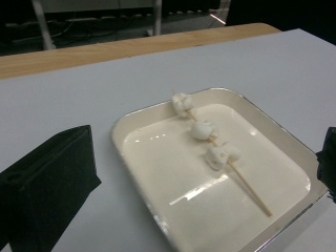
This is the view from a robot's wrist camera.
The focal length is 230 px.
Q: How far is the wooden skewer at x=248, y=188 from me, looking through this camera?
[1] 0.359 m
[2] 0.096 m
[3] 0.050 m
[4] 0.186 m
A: 4
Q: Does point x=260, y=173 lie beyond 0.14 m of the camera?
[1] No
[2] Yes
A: 2
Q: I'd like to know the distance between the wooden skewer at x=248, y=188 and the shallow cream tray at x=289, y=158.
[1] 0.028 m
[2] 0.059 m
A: 2
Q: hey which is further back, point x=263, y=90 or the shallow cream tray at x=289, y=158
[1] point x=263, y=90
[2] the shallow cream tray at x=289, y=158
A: 1
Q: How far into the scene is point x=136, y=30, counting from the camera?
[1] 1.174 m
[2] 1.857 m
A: 2
